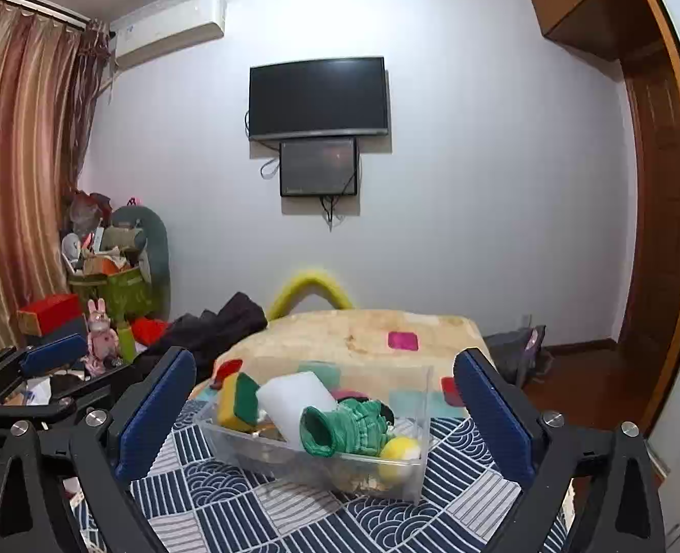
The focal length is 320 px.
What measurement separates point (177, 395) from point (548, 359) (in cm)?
191.2

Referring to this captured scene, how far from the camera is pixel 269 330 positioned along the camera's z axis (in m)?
0.915

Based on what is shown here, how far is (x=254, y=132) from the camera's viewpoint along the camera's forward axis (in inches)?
58.19

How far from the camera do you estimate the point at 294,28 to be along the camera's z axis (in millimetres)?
1368

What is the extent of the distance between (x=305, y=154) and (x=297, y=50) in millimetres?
643

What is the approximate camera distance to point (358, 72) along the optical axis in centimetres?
135.6

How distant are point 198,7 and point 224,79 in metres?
0.558

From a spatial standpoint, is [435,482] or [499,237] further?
[499,237]

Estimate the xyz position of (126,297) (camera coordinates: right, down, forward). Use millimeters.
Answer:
(-1139, 123, 1413)

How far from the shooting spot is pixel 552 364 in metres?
1.473

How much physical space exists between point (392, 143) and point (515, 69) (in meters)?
0.915

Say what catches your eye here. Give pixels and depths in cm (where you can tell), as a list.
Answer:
- yellow-and-green sponge [237, 402]: 30.8 cm
- green knitted sock [345, 427]: 27.4 cm
- clear plastic box [414, 468]
- white foam block [293, 399]: 29.5 cm
- beige blanket [357, 335]: 87.1 cm
- blue-and-white patterned cloth [281, 530]: 23.5 cm

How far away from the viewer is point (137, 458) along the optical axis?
0.219 feet

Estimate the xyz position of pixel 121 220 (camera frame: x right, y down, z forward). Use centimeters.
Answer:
(-133.7, -33.3, 158.8)

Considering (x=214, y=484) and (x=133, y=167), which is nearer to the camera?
(x=214, y=484)

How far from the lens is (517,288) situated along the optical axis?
1616mm

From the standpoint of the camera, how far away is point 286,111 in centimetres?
143.6

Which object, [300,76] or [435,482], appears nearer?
[435,482]
